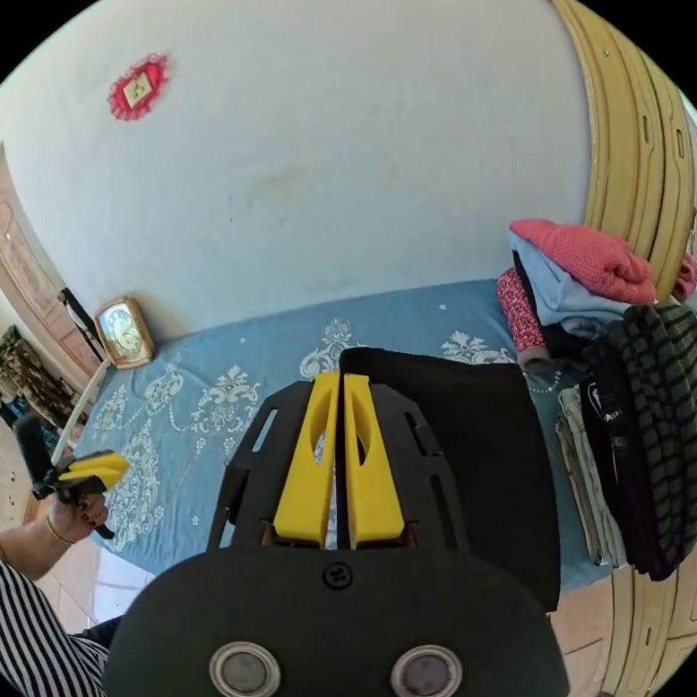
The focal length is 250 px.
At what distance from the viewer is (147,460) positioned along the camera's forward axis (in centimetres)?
63.9

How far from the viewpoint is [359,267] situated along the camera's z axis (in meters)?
0.933

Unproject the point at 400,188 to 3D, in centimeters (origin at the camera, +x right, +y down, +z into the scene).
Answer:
(16.9, -52.6, 73.4)

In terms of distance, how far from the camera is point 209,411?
741mm

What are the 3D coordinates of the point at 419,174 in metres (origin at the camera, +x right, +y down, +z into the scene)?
(0.229, -0.567, 0.697)

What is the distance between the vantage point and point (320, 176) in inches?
28.10

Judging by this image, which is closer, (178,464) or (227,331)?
(178,464)

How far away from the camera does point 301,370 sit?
2.562 feet

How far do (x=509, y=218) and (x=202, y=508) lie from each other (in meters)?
1.353

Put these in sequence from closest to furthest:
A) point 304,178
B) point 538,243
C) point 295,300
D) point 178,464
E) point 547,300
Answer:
1. point 547,300
2. point 538,243
3. point 178,464
4. point 304,178
5. point 295,300

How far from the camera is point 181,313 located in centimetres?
105.4

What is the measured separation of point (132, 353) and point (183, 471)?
35.72 inches

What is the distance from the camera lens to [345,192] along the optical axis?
2.456 ft

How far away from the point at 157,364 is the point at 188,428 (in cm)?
55.5

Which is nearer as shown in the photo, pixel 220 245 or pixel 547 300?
pixel 547 300

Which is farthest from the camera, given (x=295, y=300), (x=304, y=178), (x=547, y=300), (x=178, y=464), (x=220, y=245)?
(x=295, y=300)

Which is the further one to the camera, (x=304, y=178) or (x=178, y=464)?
(x=304, y=178)

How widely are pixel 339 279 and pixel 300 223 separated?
260mm

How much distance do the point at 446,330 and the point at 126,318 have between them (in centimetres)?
146.1

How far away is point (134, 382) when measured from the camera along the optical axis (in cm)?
97.4

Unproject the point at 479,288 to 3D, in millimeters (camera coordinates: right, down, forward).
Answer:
(509, -247, 899)

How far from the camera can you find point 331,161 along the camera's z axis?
681 mm

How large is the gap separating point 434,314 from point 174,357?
114.8cm
